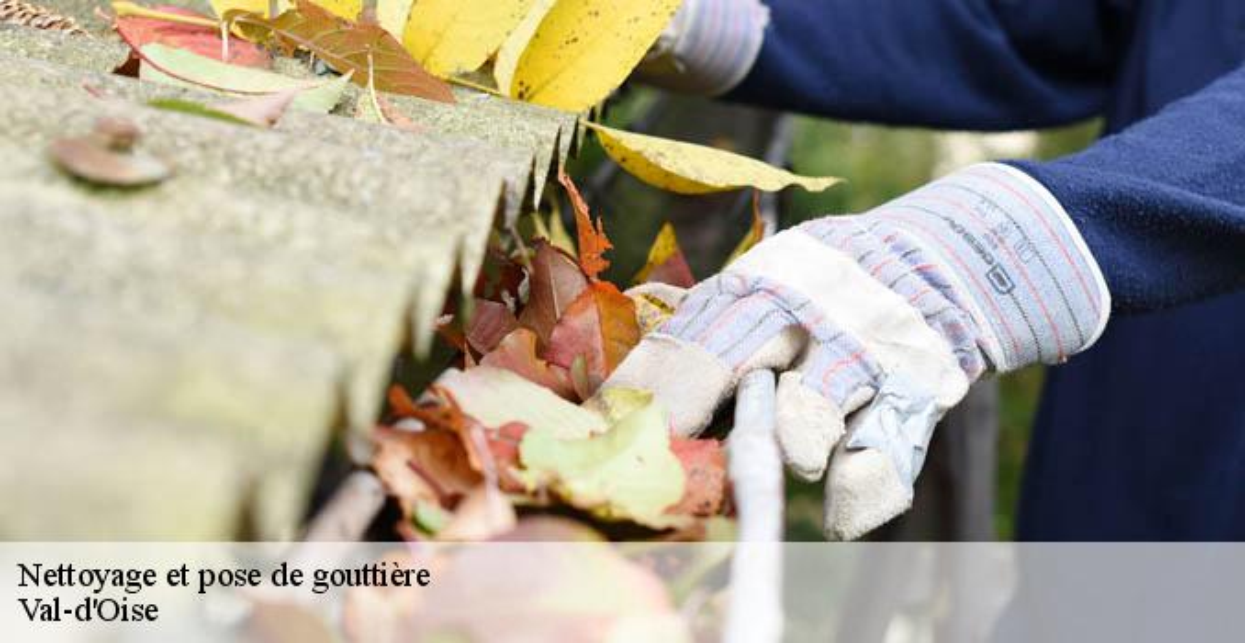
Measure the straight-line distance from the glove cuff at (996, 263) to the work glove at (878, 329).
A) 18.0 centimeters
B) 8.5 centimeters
B)
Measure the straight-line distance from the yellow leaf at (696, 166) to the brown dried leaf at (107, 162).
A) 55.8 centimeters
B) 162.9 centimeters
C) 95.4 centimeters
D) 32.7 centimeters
D)
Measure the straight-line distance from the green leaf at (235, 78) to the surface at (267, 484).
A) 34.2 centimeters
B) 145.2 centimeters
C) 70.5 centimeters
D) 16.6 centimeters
A)
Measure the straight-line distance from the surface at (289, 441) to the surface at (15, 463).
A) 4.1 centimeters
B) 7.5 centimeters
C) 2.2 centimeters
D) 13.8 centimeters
B)
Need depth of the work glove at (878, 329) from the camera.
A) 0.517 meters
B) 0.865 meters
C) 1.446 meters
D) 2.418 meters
B)
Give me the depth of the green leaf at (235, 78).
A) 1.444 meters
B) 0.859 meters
B)
